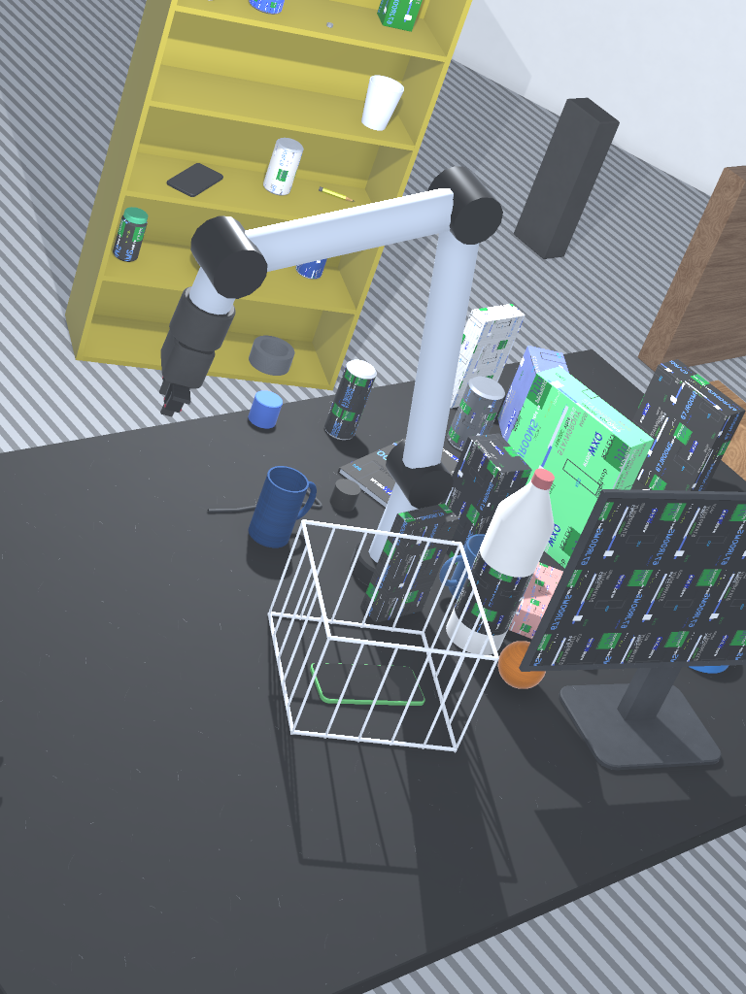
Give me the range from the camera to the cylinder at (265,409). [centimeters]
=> 326
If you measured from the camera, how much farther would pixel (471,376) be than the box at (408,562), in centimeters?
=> 60
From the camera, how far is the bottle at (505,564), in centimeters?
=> 288
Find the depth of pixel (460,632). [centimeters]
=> 296
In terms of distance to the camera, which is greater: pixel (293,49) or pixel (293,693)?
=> pixel (293,49)
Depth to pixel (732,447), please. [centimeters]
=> 493
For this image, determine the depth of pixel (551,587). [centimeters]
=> 309
